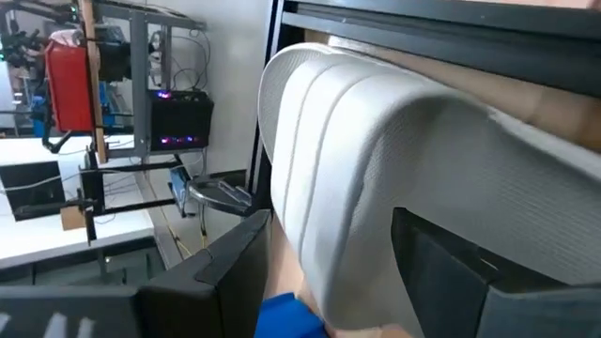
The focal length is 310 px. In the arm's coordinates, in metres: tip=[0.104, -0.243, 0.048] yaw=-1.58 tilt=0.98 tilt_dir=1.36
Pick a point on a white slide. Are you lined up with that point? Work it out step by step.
White slide: at (376, 170)
Where the gripper would land if lowered straight down: (337, 220)
Offset right in the picture ≈ 0.011 m
Offset up in the picture ≈ 0.019 m
Picture right, in the arm's axes = (cos(yaw), sin(yaw)) = (cos(-1.58), sin(-1.58)) = (-0.009, -1.000)
Picture up, in the arm's axes = (-sin(yaw), cos(yaw)) = (1.000, -0.009)
Move = offset right * picture right + offset up * picture up = 0.011 * (-0.009, -1.000) + 0.019 * (1.000, -0.009) = (0.019, -0.011) m
Target = tip + move = (0.104, -0.243) + (0.019, -0.011) = (0.123, -0.254) m
Distance to move = sqrt(0.019^2 + (-0.011)^2) = 0.022 m
Lined up (within 0.02 m)? 0.022 >= 0.02, so no
